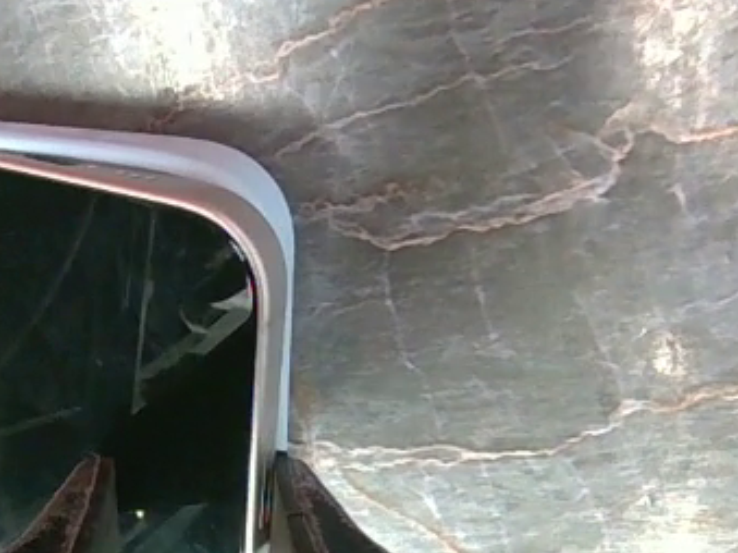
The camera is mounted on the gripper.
Query: how far behind point (90, 242), depth-wise, is point (323, 366)?
A) 1 cm
B) 4 cm
C) 6 cm
D) 2 cm
Result: D
Query: camera to point (318, 160) distance pls
A) 14 cm
B) 22 cm
Result: A
Query: Find the depth of point (25, 88).
A) 14 cm
B) 33 cm
C) 21 cm
Result: A
Query: For this image, determine the depth of point (179, 242).
A) 8 cm
B) 3 cm
C) 13 cm
D) 4 cm
Result: C
Query: Distance of point (708, 266) from the lens?
A) 20 cm
B) 14 cm
Result: B
Query: How far does point (482, 42) sit from point (708, 266)?
A) 1 cm
B) 4 cm
C) 8 cm
D) 2 cm
Result: B
